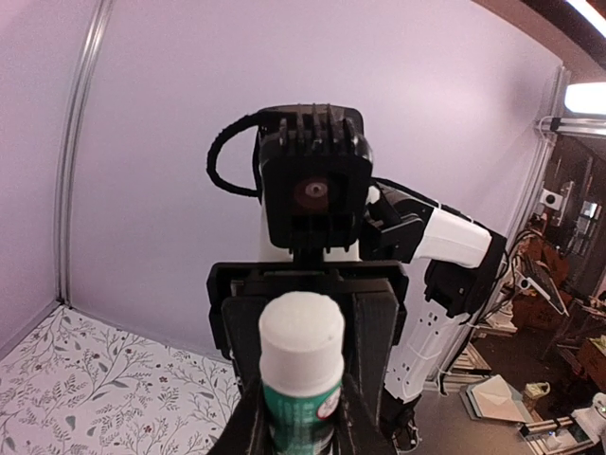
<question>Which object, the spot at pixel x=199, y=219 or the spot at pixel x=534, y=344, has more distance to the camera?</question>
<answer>The spot at pixel x=534, y=344.</answer>
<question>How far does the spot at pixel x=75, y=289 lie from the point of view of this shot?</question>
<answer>666 mm from the camera.</answer>
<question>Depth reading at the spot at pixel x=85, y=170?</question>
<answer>The spot at pixel x=85, y=170 sits about 594 mm away.</answer>
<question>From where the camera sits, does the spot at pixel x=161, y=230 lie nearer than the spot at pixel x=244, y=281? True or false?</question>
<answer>False</answer>
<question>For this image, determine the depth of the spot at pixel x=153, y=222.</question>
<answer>Depth: 631 mm.</answer>
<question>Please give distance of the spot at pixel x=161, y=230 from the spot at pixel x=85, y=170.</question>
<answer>About 225 mm, straight-line.</answer>
